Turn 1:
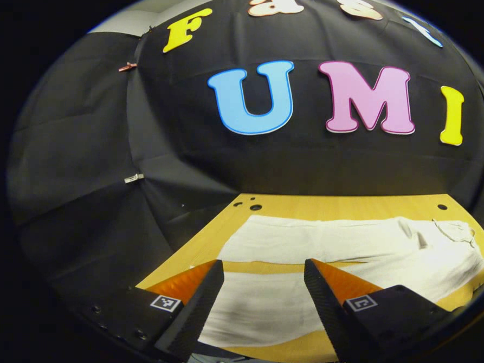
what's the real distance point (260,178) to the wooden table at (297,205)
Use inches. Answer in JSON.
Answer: {"answer_in": 8.1}
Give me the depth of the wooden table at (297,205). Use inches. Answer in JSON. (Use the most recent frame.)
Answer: {"answer_in": 27.1}
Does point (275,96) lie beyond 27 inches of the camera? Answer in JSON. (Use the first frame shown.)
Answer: {"answer": false}
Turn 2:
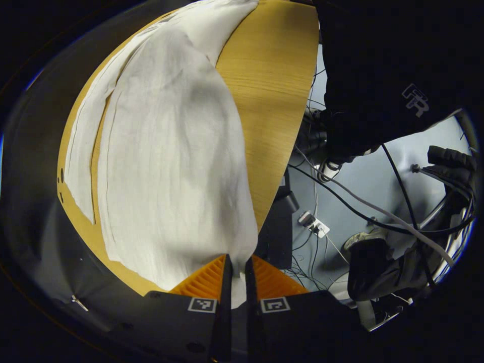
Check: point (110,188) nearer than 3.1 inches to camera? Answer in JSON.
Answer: {"answer": false}
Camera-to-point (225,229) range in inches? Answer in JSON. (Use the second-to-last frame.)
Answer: {"answer_in": 23.9}
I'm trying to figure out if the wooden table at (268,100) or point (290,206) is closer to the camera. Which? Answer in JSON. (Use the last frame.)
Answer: {"answer": "wooden table at (268,100)"}
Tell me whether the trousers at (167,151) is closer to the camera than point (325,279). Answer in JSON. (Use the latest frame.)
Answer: {"answer": true}
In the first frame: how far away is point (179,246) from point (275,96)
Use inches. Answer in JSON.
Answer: {"answer_in": 38.2}
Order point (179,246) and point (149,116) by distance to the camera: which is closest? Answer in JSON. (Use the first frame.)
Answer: {"answer": "point (149,116)"}
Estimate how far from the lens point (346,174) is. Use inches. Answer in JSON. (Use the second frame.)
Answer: {"answer_in": 26.3}
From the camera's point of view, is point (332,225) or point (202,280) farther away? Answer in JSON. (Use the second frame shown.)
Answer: {"answer": "point (332,225)"}
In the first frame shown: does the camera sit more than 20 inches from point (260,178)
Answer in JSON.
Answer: {"answer": true}
